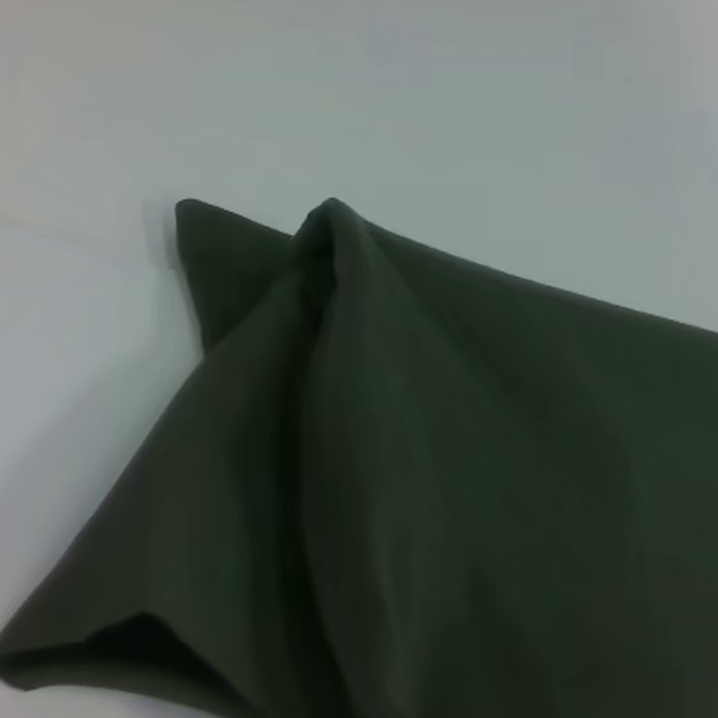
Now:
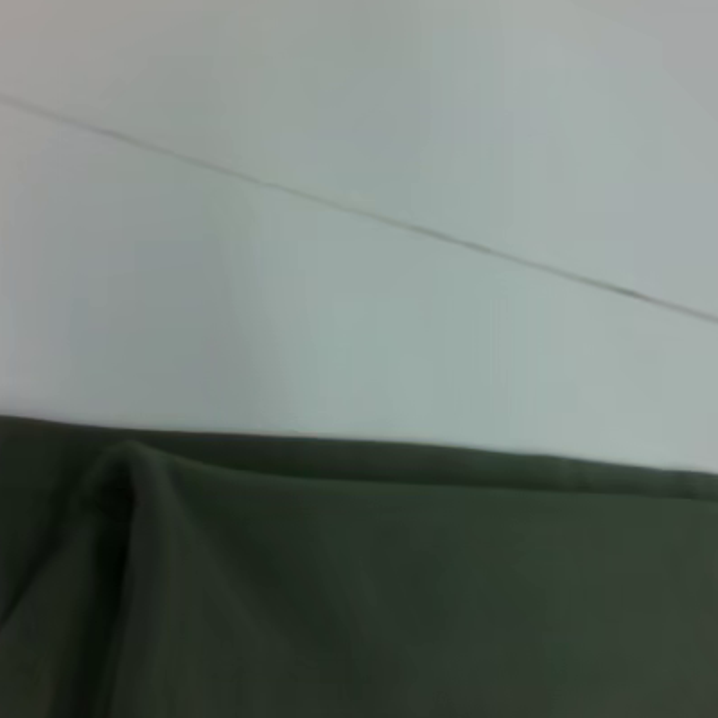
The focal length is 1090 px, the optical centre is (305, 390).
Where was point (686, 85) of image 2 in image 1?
out of view
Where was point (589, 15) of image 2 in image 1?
out of view
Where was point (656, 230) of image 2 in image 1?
out of view
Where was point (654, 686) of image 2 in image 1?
out of view
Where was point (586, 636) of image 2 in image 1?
out of view
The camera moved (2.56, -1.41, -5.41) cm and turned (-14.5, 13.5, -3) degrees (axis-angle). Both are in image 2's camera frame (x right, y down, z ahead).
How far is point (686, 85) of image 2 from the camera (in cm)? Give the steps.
Same point in image 1: out of view, so can't triangulate
Estimated depth ≈ 68.7 cm
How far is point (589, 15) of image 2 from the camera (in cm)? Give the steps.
Same point in image 1: out of view, so can't triangulate
Estimated depth ≈ 63.8 cm
